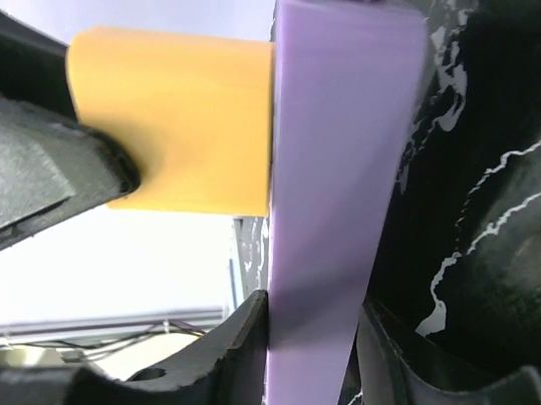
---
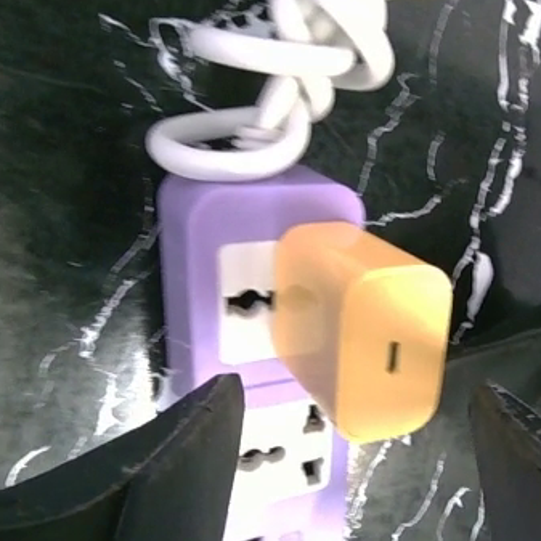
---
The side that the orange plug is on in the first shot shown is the left.
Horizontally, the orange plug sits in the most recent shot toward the right.
